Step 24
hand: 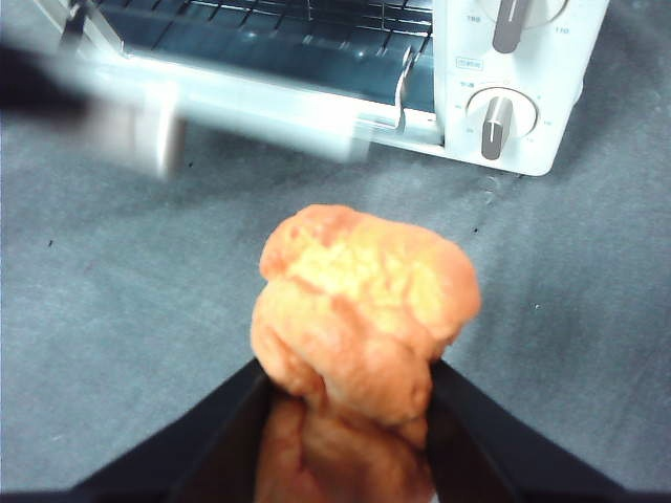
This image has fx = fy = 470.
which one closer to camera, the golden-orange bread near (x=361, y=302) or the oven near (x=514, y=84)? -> the golden-orange bread
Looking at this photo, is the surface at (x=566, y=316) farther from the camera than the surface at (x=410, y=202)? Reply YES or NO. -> NO
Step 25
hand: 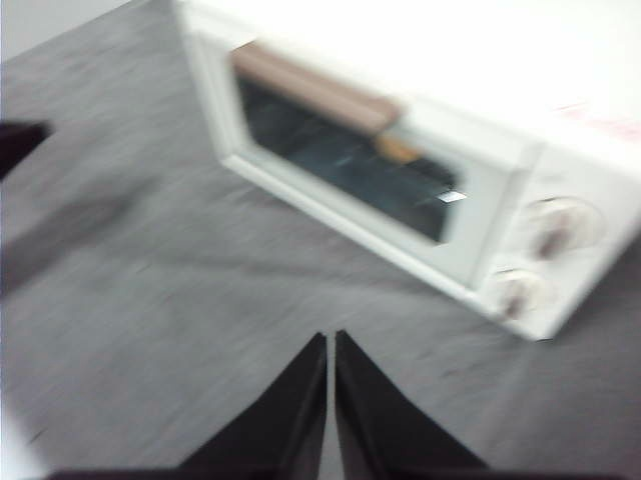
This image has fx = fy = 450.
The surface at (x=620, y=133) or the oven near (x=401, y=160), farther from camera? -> the oven near (x=401, y=160)
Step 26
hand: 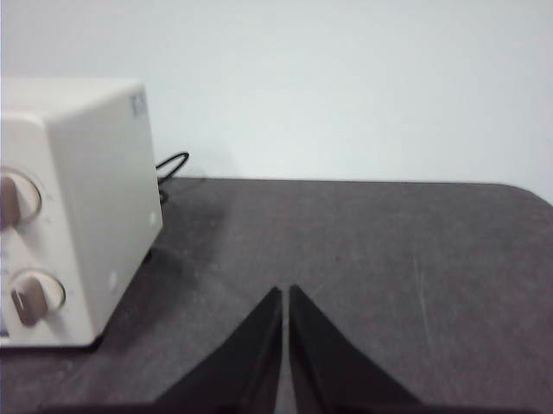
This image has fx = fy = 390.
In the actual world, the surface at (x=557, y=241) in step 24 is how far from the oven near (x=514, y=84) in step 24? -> about 4.5in
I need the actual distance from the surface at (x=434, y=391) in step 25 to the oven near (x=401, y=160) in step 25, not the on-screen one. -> about 7.3in
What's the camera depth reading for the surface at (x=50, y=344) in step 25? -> about 16.0in
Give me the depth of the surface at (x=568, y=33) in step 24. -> about 7.7in
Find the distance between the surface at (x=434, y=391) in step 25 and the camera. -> about 14.3in
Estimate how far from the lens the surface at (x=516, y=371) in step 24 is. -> about 10.7in
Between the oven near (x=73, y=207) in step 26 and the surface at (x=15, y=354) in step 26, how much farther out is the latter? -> about 2.4in
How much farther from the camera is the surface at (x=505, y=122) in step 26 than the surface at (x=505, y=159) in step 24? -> 15.7in
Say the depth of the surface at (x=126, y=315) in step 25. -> about 16.5in
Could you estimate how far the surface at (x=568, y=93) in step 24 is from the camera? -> about 8.8in
